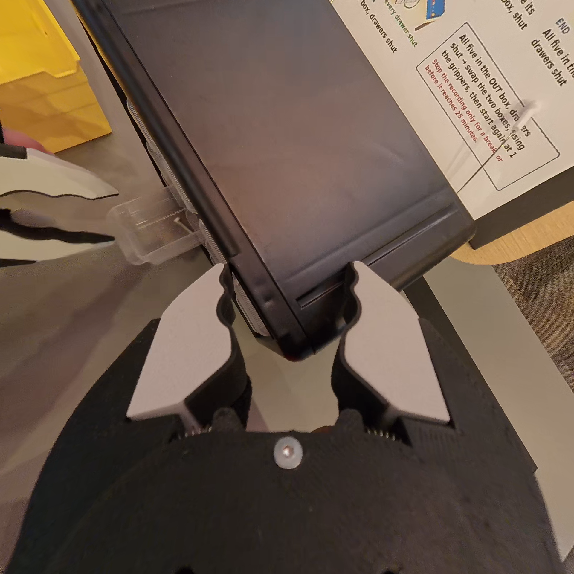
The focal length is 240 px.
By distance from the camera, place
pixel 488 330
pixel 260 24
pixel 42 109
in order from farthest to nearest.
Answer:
1. pixel 488 330
2. pixel 42 109
3. pixel 260 24

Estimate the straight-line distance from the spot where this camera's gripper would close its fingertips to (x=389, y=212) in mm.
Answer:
76

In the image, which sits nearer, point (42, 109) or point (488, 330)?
point (42, 109)

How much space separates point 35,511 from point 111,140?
436 millimetres

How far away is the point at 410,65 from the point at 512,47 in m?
0.07

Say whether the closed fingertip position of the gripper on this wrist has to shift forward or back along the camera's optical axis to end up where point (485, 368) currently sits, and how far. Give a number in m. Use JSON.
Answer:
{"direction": "forward", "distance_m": 0.255}

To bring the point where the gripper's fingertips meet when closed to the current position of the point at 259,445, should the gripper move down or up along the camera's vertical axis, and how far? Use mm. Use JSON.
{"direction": "down", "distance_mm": 43}

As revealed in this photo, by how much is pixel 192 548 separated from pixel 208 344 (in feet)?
0.15

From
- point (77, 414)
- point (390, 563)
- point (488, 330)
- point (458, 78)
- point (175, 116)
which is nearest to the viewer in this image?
point (390, 563)

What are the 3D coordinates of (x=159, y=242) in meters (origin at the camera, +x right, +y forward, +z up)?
(-0.160, 0.301, 0.056)

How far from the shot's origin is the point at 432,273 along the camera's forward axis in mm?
410

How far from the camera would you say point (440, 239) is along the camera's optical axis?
0.16 meters

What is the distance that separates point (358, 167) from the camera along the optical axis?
0.15m

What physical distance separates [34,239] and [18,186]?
42mm

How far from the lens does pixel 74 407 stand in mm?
278

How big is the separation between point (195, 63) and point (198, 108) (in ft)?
0.10

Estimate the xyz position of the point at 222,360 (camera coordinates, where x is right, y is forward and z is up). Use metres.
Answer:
(-0.019, 0.073, -0.022)

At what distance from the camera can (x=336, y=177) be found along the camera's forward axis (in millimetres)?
150

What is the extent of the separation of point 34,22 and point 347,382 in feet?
1.98

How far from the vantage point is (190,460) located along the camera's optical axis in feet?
0.16

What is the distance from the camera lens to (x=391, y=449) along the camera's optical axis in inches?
1.97

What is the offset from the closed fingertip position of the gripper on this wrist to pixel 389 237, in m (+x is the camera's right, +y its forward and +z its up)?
(0.064, 0.007, 0.021)

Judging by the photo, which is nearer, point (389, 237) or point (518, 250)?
point (389, 237)

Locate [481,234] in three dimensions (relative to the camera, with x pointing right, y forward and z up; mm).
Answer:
(172, 212, 46)

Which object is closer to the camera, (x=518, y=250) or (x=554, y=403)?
(x=518, y=250)

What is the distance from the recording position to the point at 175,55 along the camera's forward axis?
0.466 ft

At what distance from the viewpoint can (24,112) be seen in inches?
10.17
